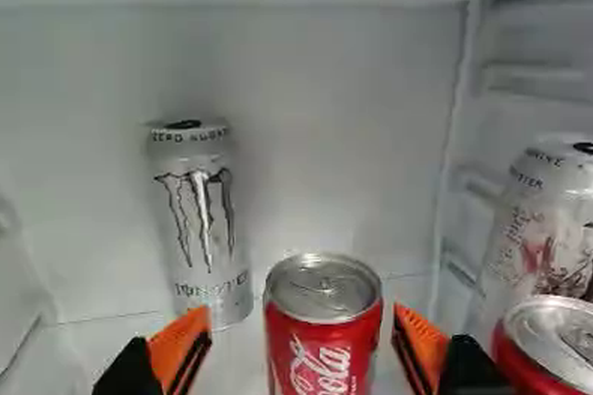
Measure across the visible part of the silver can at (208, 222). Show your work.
True span: about 5.4 cm
Endpoints: (160, 229), (237, 218)
Span in the image = sqrt((237 - 160)^2 + (229 - 218)^2) = 78 px
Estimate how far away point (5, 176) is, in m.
0.261
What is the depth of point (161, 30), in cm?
24.3
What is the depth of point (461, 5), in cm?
27.4
